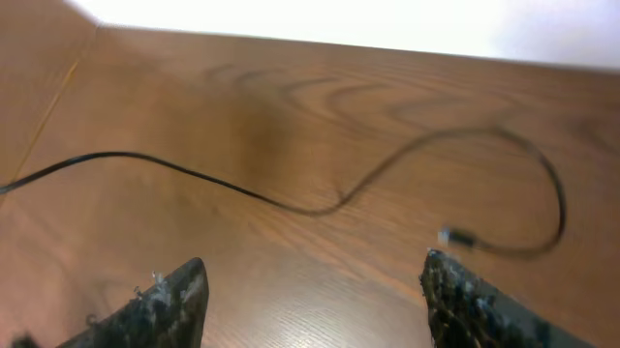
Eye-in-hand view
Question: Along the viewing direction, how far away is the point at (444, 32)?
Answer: 42.9 cm

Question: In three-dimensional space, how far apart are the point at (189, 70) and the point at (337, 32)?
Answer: 35.4 cm

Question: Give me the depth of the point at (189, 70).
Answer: 68.9 cm

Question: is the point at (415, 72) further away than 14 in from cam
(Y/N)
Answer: Y

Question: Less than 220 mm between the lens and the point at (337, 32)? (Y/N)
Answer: N

